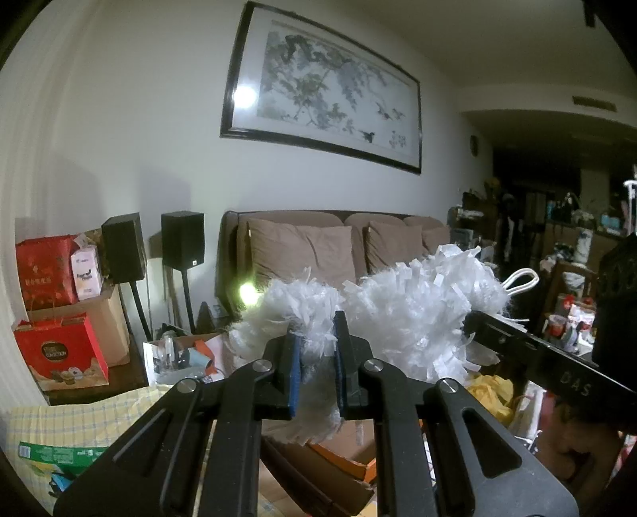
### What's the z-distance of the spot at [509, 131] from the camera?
I'd estimate 243.2 cm.

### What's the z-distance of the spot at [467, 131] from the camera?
I'd estimate 256.4 cm.

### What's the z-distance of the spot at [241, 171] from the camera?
I'd estimate 113.9 cm.

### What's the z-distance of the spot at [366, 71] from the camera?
I'd estimate 142.3 cm.

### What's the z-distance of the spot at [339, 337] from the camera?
I'd estimate 8.7 cm.

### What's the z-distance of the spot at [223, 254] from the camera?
I'd estimate 115.0 cm.

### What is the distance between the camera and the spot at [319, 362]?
8.7 cm from the camera.

